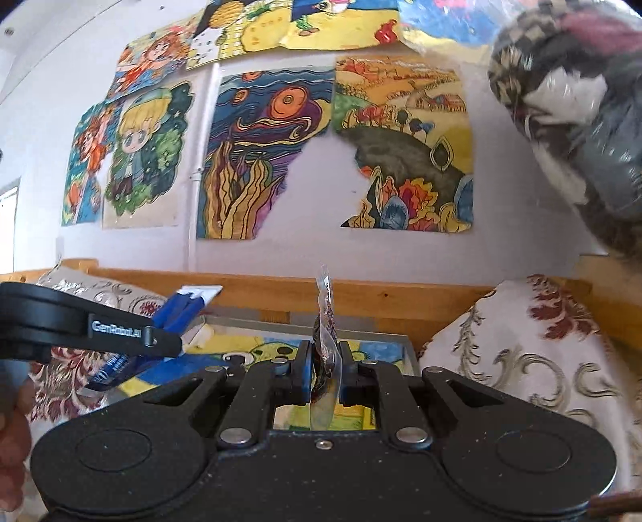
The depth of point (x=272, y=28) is 50.2 centimeters.
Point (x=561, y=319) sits 24.8 centimeters from the camera.
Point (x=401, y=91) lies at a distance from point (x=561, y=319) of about 48.8 centimeters.
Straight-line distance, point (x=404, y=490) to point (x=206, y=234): 59.7 centimeters.
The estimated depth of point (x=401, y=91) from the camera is 49.4 centimeters.
